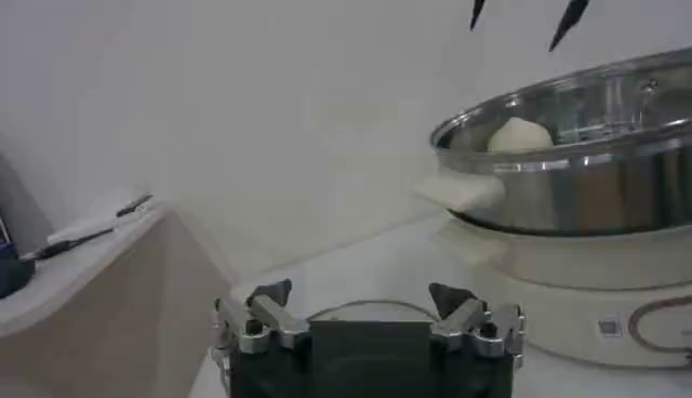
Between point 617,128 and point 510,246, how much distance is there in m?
0.26

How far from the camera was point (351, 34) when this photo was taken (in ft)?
2.03

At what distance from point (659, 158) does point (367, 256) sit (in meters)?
0.49

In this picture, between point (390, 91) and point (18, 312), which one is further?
point (390, 91)

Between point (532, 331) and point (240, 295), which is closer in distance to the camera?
point (532, 331)

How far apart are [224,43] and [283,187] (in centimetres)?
27.6

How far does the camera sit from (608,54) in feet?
2.14

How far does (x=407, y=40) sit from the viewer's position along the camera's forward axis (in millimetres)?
628

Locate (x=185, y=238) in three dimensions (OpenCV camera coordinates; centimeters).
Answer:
(-32.0, 7.9, 72.0)

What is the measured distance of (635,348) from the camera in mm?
293

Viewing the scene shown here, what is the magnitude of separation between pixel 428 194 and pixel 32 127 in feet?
2.35

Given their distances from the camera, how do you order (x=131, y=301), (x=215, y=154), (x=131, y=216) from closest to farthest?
1. (x=131, y=216)
2. (x=215, y=154)
3. (x=131, y=301)

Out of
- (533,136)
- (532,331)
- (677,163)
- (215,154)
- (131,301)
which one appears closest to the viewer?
(677,163)

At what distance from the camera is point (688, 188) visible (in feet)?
0.74

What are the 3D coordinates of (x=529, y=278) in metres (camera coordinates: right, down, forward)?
(0.168, 0.071, 0.321)

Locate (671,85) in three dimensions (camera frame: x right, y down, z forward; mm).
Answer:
(361, -125, 391)

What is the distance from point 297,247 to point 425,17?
494 millimetres

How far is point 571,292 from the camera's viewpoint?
0.30 meters

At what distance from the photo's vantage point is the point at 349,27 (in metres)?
0.62

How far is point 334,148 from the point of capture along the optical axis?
68.3cm

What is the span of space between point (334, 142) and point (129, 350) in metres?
0.65

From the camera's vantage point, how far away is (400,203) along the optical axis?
0.73m

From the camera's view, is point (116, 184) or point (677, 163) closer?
point (677, 163)
